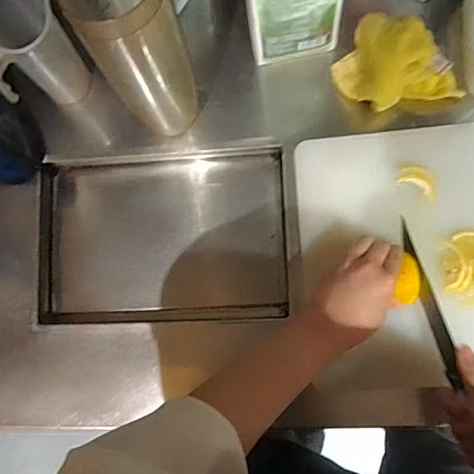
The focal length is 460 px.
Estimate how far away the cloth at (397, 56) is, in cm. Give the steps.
Edge pixels: (330, 74), (455, 75)
Real size: about 13.5 cm
Size in pixels = sqrt((455 - 330)^2 + (75 - 74)^2) = 125 px
Distance from the camera = focal length * real size / size in pixels = 460 * 13.5 / 125 = 49.7 cm
